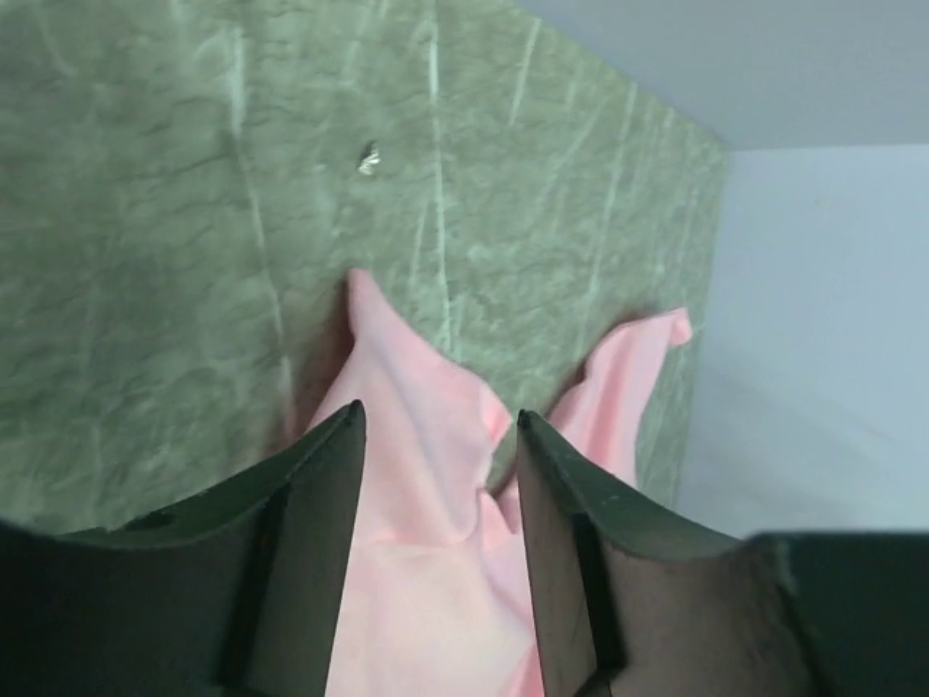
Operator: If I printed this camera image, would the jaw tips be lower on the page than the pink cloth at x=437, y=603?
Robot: No.
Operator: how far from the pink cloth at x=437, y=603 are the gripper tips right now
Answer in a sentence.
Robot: Measured from the fingertips, the pink cloth is 0.219 m away.
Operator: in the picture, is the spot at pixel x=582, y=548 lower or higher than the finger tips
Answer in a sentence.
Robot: The spot at pixel x=582, y=548 is lower in the picture.
